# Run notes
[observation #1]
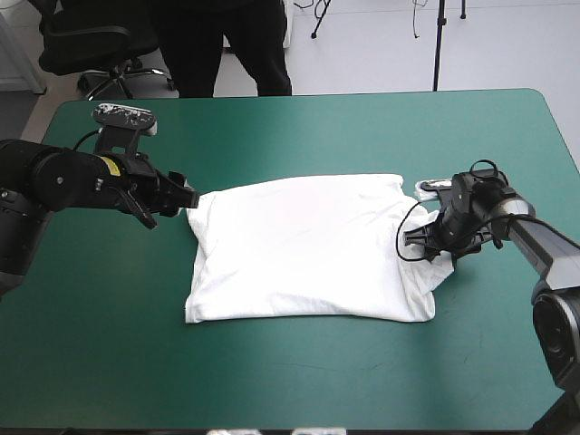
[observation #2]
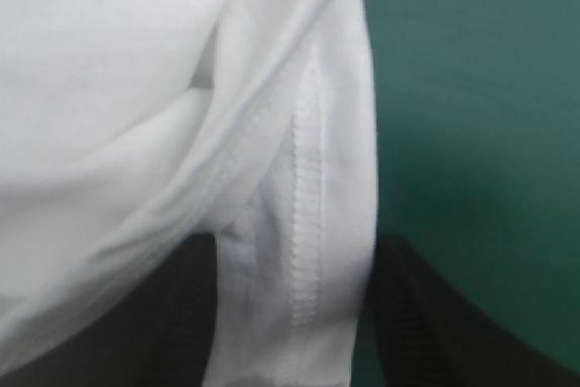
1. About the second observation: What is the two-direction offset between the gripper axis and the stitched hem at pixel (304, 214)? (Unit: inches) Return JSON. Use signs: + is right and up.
{"right_in": 0.1, "up_in": 0.8}
